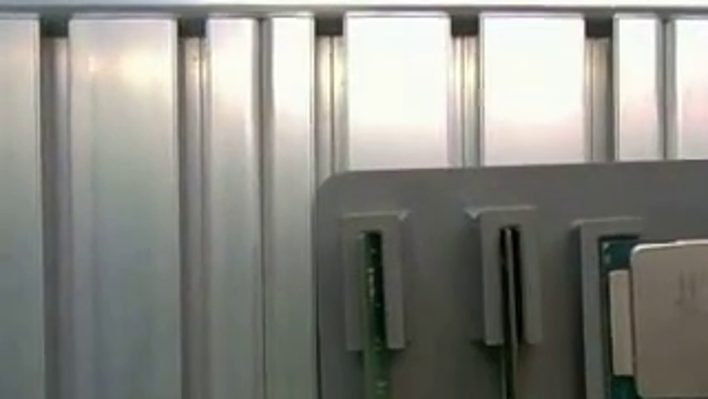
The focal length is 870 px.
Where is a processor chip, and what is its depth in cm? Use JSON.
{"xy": [700, 300], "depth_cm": 23.8}
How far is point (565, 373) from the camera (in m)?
0.250
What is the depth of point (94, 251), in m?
0.253
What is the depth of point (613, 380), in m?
0.241
